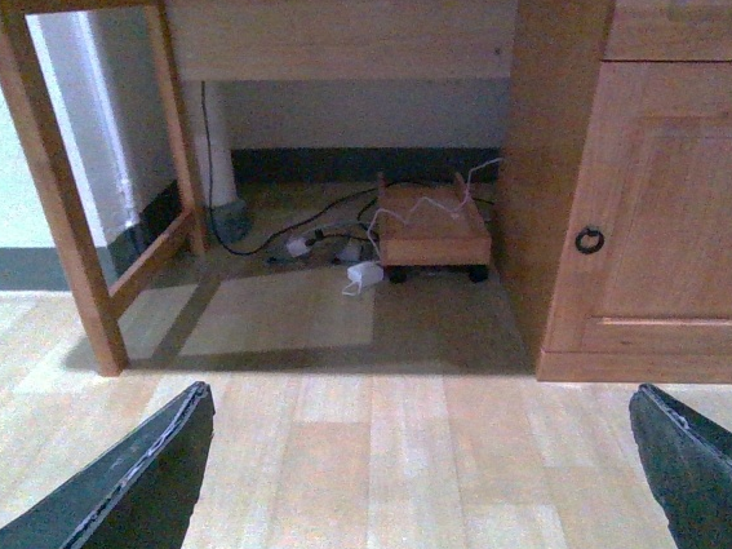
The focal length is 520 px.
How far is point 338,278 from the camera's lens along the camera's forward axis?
1.217 meters

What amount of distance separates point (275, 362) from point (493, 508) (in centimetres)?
46.4

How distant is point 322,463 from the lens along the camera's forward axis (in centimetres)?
75.5

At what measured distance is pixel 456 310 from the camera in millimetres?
1091

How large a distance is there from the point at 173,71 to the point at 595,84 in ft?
2.735

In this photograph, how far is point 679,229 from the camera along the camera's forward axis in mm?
755

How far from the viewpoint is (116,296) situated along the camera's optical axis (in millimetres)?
929

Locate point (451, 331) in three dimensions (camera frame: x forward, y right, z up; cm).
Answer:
(102.8, 17.1, -11.4)

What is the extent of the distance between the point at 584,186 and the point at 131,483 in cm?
76.0

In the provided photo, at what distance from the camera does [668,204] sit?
73.7 cm

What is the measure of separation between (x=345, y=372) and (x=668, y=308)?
55.3 centimetres

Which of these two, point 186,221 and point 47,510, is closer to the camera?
point 47,510

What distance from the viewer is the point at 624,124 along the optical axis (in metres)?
0.686

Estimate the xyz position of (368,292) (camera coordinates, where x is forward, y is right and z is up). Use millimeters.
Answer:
(1158, 6, -41)

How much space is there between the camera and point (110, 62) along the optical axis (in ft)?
3.387

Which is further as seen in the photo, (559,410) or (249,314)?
(249,314)

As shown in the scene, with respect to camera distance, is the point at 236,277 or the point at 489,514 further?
the point at 236,277
